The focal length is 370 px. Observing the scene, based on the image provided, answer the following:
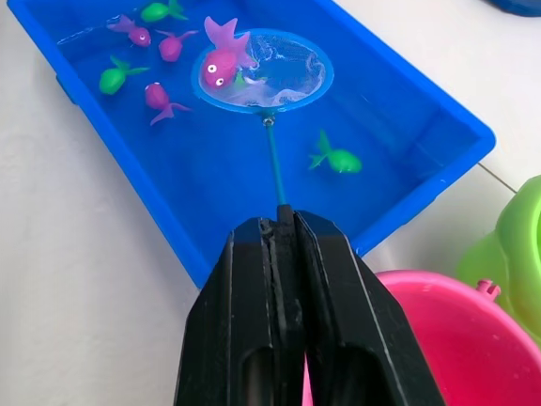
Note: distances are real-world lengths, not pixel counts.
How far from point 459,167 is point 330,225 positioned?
6.51 inches

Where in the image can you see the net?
(263, 71)

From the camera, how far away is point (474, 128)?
0.748ft

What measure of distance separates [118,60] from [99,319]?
8.04 inches

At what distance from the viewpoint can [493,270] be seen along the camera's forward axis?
208mm

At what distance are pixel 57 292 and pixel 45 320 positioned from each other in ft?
0.06

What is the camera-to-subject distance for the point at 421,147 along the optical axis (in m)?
0.27

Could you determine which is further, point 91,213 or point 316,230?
point 91,213

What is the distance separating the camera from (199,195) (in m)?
0.27

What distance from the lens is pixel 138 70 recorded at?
303 mm

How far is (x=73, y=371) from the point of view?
233 mm

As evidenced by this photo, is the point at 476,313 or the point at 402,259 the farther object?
the point at 402,259

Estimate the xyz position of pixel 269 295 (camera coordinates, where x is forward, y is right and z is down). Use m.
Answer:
(0.062, 0.000, 0.015)

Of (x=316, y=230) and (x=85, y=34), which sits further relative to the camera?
(x=85, y=34)

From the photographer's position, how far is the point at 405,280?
169mm

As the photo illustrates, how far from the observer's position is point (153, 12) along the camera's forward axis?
303mm

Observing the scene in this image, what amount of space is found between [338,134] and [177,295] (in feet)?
0.55

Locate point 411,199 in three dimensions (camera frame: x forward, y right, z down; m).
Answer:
(0.207, 0.078, -0.002)
